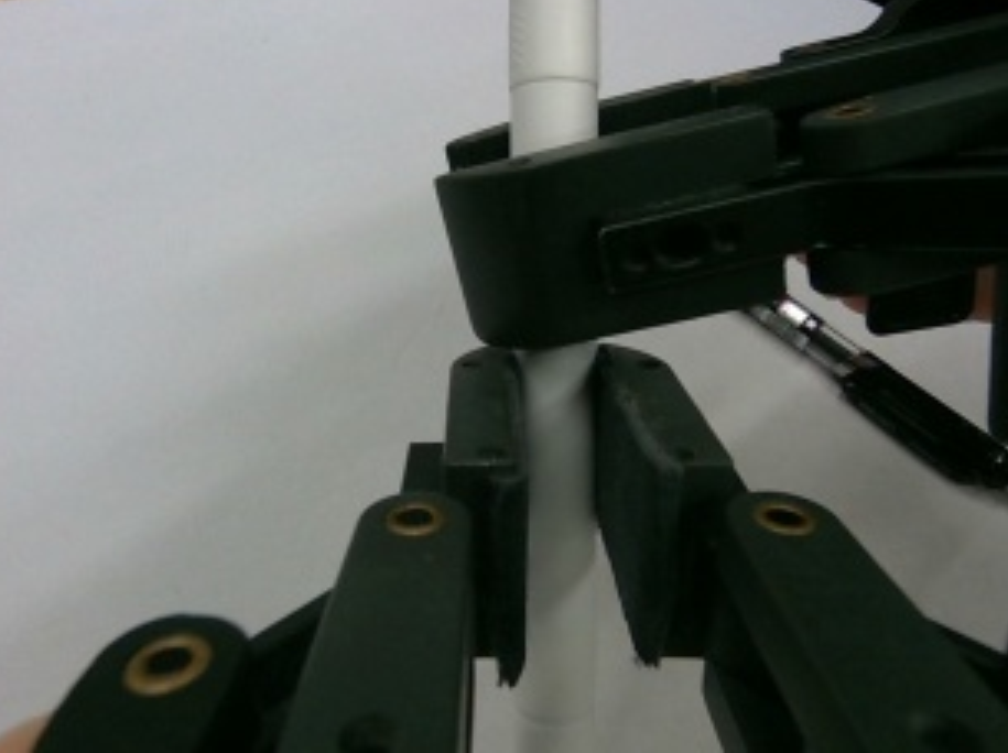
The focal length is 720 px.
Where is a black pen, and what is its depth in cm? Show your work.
Pixel: (917, 417)
Opposite edges: (883, 428), (914, 385)
Span in pixels = √((914 - 883)² + (428 - 385)²) = 53 px
Actual span ≈ 1.6 cm
Depth = focal length · actual span / span in pixels = 720 · 1.6 / 53 = 21.7 cm
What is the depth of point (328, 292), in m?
0.220
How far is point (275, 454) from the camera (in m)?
0.182
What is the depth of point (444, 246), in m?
0.240
